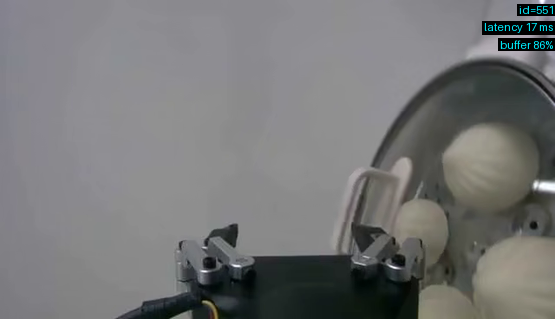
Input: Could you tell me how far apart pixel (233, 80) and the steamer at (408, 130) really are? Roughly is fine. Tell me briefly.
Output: Roughly 38 centimeters.
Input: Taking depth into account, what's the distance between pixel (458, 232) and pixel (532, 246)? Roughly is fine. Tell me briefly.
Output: My estimate is 13 centimeters.
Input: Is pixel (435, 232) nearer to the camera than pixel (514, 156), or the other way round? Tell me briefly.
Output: Pixel (514, 156) is closest.
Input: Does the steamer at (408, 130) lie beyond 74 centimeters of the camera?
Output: No.
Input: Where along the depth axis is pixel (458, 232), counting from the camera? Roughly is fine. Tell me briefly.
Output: I'd say 30 centimeters.
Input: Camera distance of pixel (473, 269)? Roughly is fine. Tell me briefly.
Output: About 27 centimeters from the camera.
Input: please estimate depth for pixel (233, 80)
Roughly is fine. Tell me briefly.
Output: It's about 59 centimeters away.
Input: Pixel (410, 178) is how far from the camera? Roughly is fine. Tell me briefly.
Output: Its depth is about 35 centimeters.
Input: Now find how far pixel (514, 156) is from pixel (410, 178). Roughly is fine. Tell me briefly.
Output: 13 centimeters or so.
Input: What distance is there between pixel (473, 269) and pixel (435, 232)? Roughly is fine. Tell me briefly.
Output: That's roughly 5 centimeters.
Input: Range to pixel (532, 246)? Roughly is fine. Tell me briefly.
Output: 18 centimeters from the camera.
